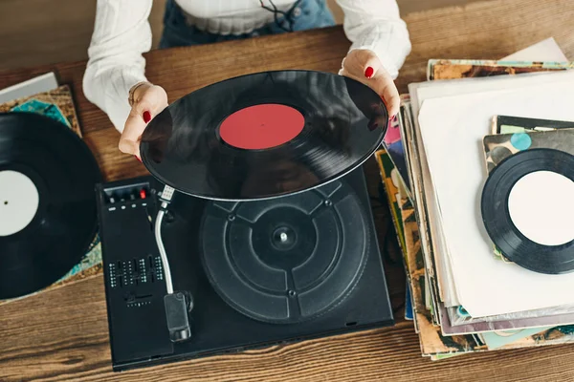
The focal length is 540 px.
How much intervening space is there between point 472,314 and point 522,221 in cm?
16

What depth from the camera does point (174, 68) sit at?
1.02 m

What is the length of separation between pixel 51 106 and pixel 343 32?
0.56m

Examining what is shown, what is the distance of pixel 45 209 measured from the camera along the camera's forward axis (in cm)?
92

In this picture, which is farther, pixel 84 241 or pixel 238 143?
pixel 84 241

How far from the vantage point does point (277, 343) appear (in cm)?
84

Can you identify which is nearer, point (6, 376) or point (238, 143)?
point (238, 143)

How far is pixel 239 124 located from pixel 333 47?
443mm

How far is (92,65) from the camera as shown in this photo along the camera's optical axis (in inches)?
37.2

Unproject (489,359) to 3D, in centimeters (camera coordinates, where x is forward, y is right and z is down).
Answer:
(89, 33, 28)

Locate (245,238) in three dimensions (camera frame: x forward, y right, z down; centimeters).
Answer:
(85, -7, 7)

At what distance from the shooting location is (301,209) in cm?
86

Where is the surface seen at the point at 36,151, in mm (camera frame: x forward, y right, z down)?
(947, -438, -70)

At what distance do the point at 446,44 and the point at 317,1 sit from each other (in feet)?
1.25

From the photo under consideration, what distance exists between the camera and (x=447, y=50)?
1.01 m

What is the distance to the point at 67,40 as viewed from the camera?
188 cm

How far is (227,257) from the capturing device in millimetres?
840

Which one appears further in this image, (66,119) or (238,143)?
(66,119)

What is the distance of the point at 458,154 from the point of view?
0.85 meters

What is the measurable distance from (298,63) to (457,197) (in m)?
0.39

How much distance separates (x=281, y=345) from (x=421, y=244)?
285mm
